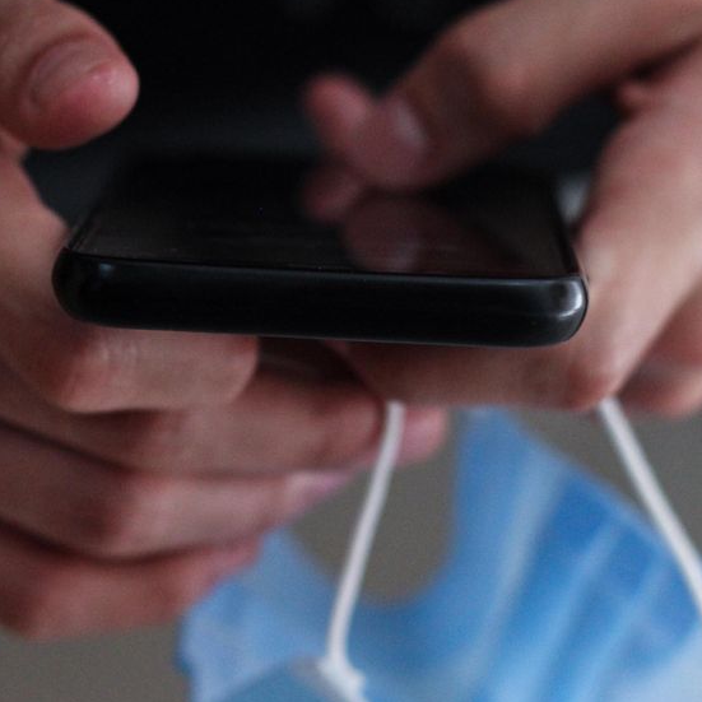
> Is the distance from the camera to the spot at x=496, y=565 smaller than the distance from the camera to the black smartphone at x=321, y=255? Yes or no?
No.
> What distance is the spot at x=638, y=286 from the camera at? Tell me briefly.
The spot at x=638, y=286 sits 34.7 centimeters from the camera.
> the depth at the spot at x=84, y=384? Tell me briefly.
The distance from the camera to the spot at x=84, y=384 is 32.8 centimeters.
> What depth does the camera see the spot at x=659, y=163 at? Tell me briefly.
The spot at x=659, y=163 lies at roughly 37.1 centimeters from the camera.
